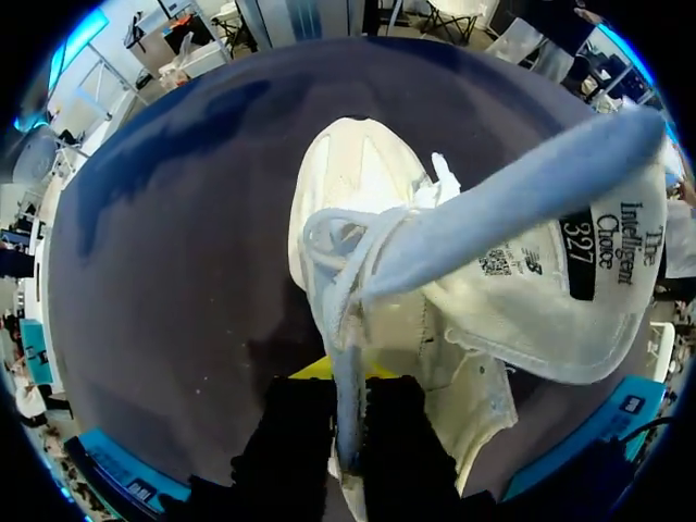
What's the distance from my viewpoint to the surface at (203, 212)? Approx. 18.8 cm
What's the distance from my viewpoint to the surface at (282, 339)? Approx. 17.2 cm
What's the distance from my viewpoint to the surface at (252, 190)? Approx. 18.8 cm
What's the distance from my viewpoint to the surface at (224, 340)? Approx. 17.4 cm
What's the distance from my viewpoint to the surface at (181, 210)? Approx. 19.0 cm
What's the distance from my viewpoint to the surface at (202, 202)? Approx. 18.9 cm
